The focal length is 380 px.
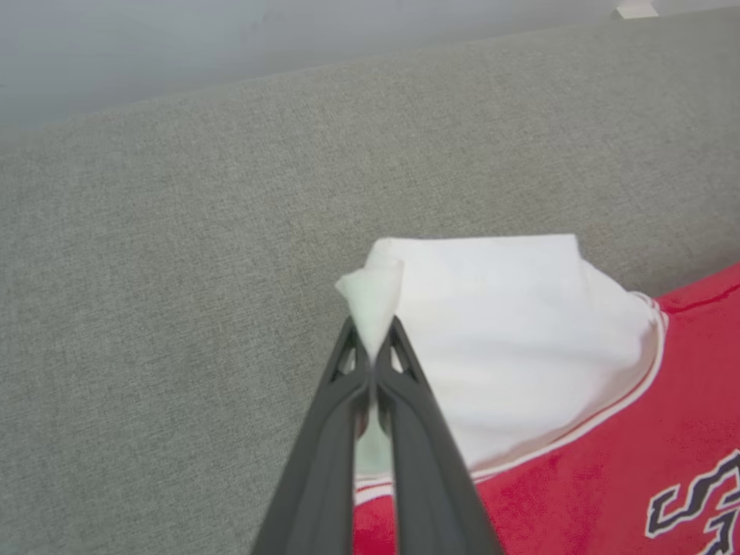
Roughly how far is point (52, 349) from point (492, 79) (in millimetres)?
300

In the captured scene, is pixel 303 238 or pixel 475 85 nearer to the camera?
pixel 303 238

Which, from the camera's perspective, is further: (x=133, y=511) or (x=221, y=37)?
(x=221, y=37)

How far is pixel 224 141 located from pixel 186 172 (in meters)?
0.029

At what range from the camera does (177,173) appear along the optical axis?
206mm

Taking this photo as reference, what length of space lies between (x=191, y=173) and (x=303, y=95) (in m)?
0.087

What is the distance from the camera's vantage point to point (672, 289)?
205 millimetres

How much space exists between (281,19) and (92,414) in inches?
16.27

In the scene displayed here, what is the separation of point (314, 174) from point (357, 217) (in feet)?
0.122

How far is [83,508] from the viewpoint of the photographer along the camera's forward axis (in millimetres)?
149

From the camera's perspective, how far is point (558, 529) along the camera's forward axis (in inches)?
6.19

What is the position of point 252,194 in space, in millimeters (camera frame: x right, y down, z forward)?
(-64, -45, 204)

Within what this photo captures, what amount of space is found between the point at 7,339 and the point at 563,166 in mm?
311

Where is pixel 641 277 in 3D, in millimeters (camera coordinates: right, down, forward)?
(148, 0, 204)

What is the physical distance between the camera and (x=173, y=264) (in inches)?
7.30

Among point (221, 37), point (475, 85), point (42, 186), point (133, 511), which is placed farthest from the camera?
point (221, 37)

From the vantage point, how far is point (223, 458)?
158 millimetres

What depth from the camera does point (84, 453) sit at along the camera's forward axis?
0.155 metres

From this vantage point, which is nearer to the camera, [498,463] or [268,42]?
[498,463]

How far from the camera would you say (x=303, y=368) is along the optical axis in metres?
0.171

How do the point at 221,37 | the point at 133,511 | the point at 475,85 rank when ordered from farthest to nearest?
the point at 221,37 → the point at 475,85 → the point at 133,511

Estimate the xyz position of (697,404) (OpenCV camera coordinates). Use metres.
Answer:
(0.157, 0.061, 0.178)

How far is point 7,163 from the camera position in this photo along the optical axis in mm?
204
